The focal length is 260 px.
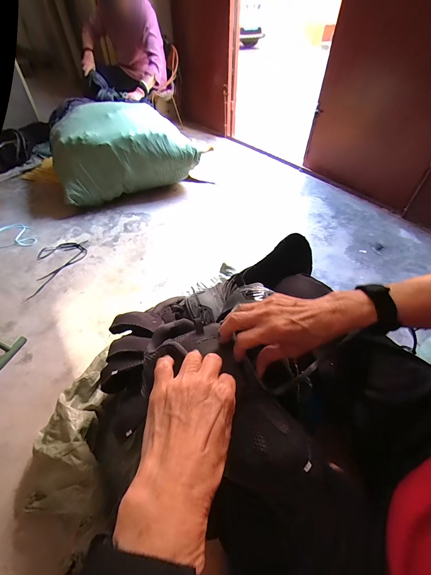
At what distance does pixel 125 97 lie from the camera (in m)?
1.63

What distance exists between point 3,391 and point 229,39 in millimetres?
2283

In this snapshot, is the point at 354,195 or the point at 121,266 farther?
the point at 354,195

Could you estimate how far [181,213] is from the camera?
149.4 cm

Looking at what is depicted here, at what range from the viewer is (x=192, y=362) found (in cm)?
26.4

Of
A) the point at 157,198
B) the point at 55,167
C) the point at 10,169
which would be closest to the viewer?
the point at 55,167

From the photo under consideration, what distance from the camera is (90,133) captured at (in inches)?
48.82

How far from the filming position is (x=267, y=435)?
0.28 m

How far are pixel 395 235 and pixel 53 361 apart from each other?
156.8 cm

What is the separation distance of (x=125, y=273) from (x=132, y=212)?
462mm

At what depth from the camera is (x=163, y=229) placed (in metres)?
1.38

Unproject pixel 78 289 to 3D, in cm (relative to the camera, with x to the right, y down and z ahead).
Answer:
(-55.0, 0.7, 103.8)

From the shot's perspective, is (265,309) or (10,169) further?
(10,169)

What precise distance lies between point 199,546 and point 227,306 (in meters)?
0.31

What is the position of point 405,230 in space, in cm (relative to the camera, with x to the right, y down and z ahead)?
(95.6, -28.8, 130.0)

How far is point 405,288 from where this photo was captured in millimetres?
300

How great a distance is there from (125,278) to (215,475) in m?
0.99

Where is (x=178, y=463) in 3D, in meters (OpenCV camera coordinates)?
(-0.025, 0.120, 0.176)

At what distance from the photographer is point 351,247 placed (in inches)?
48.53

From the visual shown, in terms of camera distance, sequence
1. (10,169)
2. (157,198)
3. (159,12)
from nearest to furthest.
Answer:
(157,198), (10,169), (159,12)

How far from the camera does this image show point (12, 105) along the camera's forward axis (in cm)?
199.0

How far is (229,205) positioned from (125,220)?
0.64 m

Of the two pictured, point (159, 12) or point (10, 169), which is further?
point (159, 12)
